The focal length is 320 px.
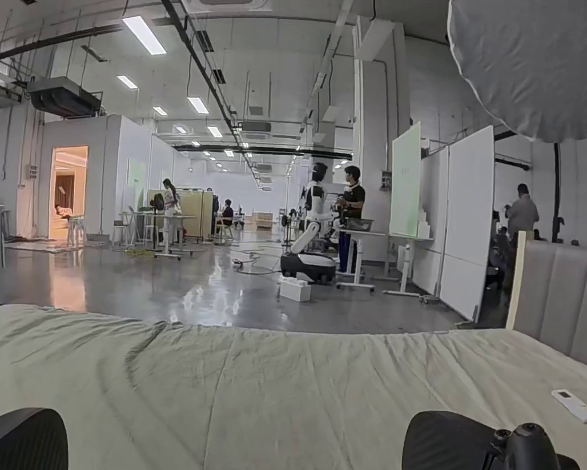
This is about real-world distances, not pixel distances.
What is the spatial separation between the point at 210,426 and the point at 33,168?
8180 millimetres

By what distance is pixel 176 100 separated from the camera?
743.5 cm

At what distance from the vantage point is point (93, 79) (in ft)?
19.872

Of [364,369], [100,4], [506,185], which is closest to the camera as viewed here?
[364,369]

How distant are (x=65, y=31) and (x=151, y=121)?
3.326 m

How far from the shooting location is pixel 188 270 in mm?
4413

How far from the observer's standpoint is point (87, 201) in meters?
6.274

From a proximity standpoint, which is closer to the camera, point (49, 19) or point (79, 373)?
point (79, 373)

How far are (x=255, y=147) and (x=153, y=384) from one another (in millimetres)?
7557

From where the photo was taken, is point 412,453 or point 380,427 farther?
point 380,427

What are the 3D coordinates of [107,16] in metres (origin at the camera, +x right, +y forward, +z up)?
(-3.176, 4.441, 4.145)

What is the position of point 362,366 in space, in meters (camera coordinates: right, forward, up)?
(0.186, 0.782, -0.330)

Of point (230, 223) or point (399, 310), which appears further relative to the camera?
point (230, 223)

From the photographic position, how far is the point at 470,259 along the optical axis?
2.861 meters

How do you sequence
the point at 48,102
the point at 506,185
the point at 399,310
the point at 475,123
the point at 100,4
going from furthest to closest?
the point at 506,185 → the point at 475,123 → the point at 48,102 → the point at 100,4 → the point at 399,310

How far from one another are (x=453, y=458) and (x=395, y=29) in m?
7.643

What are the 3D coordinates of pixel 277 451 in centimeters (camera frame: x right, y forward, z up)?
(-1.3, 42.8, -33.2)

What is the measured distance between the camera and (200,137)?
7.697 metres

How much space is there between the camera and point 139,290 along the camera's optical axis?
3.193 m

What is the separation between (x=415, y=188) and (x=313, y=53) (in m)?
4.477

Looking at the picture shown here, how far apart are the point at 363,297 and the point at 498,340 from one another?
2.722m

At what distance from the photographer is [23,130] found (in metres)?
5.345

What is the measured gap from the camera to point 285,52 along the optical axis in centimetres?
665.1
